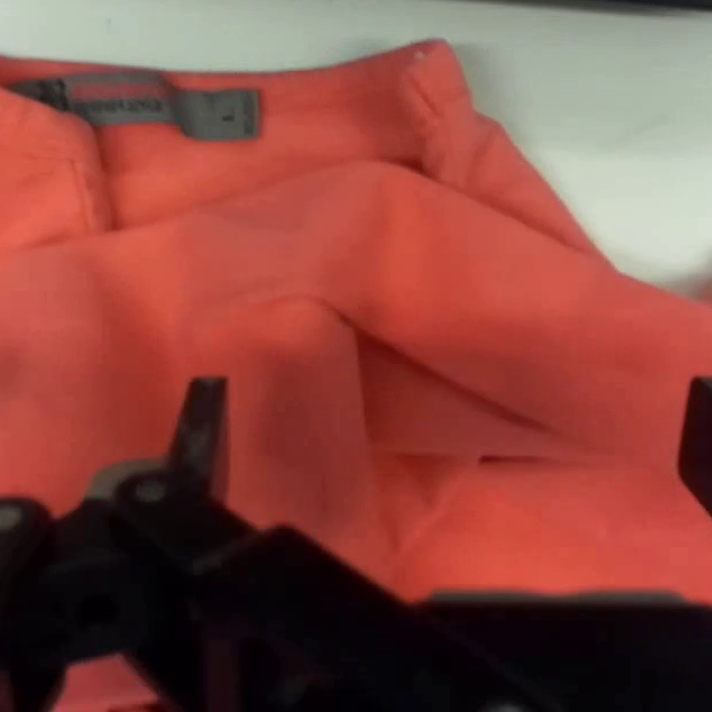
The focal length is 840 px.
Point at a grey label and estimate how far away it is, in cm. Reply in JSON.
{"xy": [129, 97], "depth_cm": 21.4}
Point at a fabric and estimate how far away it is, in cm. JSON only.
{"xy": [63, 263], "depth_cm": 18.9}
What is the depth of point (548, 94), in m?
0.219
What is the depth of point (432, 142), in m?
0.204
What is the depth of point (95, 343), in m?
0.179
